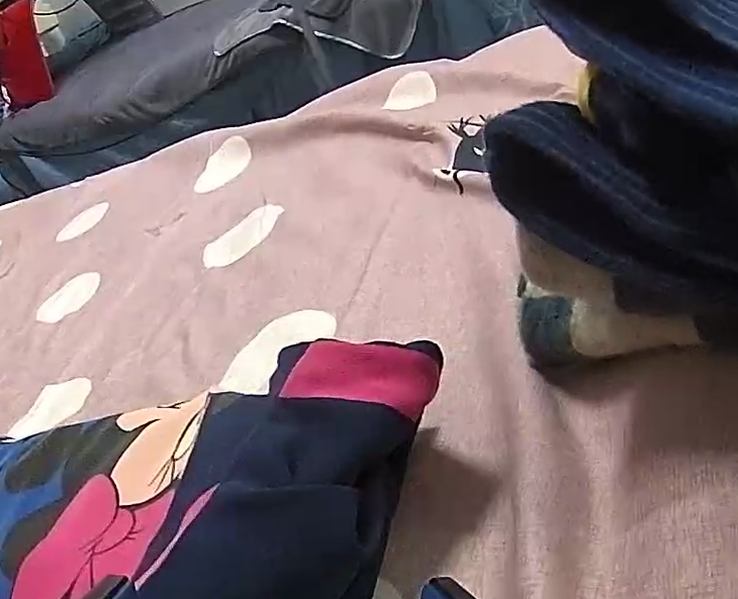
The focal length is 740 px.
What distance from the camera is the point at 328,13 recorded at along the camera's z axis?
103.1 centimetres

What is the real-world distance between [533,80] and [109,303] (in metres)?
0.35

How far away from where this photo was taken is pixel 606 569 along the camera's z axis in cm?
17.7

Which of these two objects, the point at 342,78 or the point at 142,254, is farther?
the point at 342,78

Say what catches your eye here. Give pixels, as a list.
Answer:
- garment (177, 514)

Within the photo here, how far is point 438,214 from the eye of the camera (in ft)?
1.31

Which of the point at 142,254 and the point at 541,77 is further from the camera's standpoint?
the point at 142,254

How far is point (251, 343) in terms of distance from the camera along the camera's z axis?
386 millimetres

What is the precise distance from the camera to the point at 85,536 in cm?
26.8

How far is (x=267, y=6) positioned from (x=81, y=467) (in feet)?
3.18

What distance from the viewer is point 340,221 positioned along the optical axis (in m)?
0.46

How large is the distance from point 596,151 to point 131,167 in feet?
2.56

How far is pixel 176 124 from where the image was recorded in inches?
54.03

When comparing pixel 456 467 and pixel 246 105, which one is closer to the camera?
pixel 456 467

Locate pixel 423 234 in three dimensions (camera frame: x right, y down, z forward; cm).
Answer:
(2.8, -3.4, 39.0)

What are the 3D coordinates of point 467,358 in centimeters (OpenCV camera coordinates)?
(3.8, 2.2, 28.6)

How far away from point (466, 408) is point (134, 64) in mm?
1616

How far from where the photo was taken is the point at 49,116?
1741 mm
